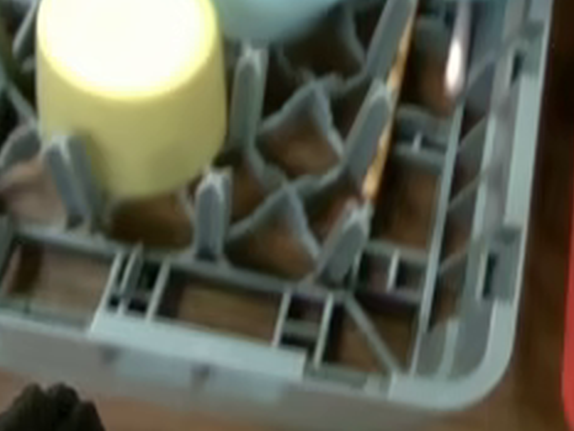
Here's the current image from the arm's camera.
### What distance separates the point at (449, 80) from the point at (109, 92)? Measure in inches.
7.1 in.

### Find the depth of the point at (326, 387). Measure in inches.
10.5 in.

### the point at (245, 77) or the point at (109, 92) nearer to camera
The point at (109, 92).

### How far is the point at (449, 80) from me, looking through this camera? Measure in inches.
15.4 in.

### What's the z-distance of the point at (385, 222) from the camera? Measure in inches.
15.1 in.

